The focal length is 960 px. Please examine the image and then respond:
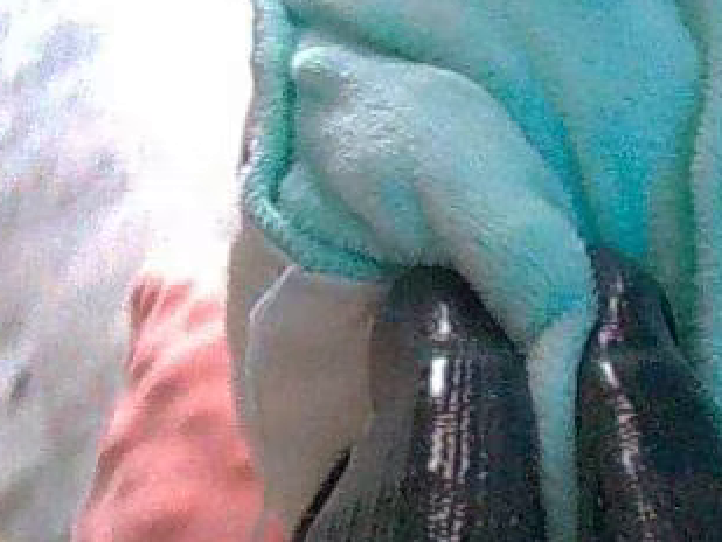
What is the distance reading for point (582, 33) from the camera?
0.368ft

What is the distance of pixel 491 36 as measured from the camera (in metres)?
0.111

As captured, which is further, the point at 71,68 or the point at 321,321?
the point at 71,68

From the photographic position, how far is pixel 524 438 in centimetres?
6.8

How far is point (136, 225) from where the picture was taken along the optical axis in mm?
779

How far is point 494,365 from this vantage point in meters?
0.072

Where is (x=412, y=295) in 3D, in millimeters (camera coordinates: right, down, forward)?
(5, 2, 87)

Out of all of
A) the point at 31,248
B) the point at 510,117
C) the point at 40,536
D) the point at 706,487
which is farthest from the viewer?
the point at 31,248

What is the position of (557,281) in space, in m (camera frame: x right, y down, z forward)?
(0.017, 0.001, 0.081)

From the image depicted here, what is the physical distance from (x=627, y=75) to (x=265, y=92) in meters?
0.043

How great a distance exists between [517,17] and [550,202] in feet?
0.105

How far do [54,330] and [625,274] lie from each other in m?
0.671

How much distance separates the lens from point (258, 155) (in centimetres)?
11.1

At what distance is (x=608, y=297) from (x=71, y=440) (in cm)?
61.5

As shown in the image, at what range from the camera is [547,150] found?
10.5cm

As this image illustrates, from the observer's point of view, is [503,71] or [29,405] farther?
[29,405]

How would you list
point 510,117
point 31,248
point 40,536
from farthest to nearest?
point 31,248 → point 40,536 → point 510,117

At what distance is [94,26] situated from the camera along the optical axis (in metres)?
0.952

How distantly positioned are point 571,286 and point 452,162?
0.71 inches

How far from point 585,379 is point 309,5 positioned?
0.070m

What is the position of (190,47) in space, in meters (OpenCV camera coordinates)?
(-0.165, -0.218, 0.941)

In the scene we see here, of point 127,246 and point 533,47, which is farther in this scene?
point 127,246

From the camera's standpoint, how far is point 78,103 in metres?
0.871
